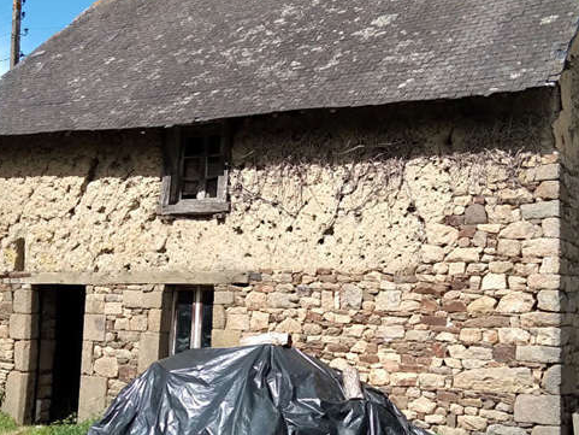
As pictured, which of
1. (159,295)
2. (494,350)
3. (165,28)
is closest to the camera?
(494,350)

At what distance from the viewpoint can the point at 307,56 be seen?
10387 mm

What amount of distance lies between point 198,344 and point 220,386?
7.22 feet

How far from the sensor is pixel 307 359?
28.4ft

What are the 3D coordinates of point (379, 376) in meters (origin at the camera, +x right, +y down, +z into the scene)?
(0.96, 1.69, 8.90)

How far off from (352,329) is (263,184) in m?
2.03

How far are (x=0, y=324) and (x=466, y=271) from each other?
654cm

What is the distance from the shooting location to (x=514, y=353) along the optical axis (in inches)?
326

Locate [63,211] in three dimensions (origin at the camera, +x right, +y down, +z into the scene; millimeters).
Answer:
(-3040, -82, 11162)

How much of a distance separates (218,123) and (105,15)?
529cm

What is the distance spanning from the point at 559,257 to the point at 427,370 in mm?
1765

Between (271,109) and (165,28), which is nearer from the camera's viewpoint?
(271,109)

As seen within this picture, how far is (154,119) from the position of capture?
10192 millimetres

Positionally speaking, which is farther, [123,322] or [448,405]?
[123,322]

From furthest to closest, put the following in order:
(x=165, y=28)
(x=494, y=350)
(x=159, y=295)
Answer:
(x=165, y=28), (x=159, y=295), (x=494, y=350)

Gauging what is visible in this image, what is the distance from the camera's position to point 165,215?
34.2ft

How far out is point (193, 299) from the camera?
10.4m

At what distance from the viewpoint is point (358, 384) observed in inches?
335

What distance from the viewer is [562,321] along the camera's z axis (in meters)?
8.17

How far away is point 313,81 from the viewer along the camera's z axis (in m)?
9.73

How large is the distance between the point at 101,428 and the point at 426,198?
4138mm

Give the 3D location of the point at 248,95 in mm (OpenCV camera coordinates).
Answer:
(-489, -1449, 9926)

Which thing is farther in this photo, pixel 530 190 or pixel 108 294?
pixel 108 294
